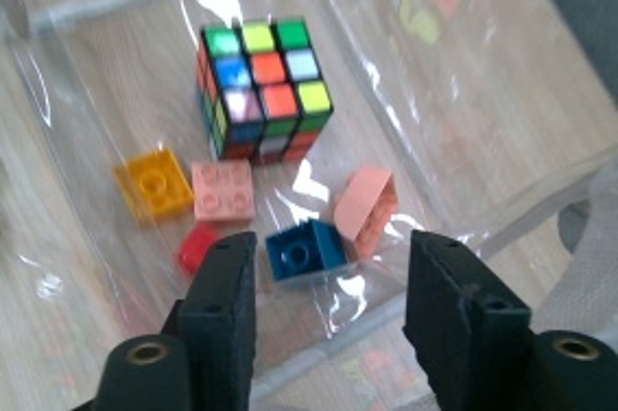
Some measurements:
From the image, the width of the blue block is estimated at 2.7 cm.
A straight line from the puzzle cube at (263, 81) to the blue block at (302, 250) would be 8.8 cm long.
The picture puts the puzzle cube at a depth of 23.1 cm.
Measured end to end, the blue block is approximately 4.0 cm.
